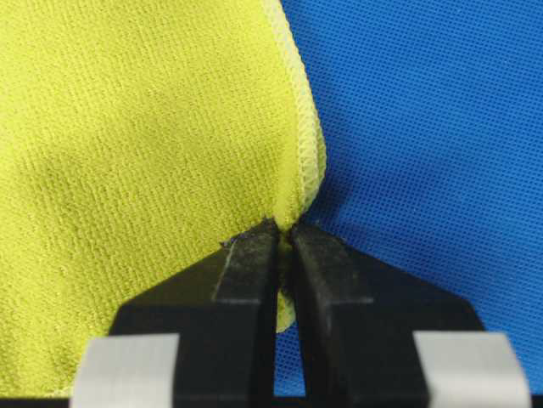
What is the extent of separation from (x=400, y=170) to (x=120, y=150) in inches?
3.53

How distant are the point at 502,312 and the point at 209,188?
0.100m

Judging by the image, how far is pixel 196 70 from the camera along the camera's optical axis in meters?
0.182

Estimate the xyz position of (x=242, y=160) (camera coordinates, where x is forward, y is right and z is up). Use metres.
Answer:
(0.178, -0.008, 0.017)

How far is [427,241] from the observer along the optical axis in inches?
6.79

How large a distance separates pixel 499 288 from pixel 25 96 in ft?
0.527

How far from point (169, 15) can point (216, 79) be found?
0.088ft

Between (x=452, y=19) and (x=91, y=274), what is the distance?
5.57 inches

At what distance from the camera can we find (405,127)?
17.5 cm

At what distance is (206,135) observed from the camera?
0.588ft

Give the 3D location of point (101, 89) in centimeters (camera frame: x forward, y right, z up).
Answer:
(17.9, -5.4, 4.0)

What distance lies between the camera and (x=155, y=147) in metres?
0.178

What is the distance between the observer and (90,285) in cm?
17.4

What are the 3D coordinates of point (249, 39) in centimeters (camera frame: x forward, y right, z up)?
(18.4, -0.6, 5.7)

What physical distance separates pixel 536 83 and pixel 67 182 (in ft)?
0.503

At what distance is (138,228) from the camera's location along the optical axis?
0.176 metres

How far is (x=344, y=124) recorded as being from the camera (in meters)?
0.175

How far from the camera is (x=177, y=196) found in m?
0.177
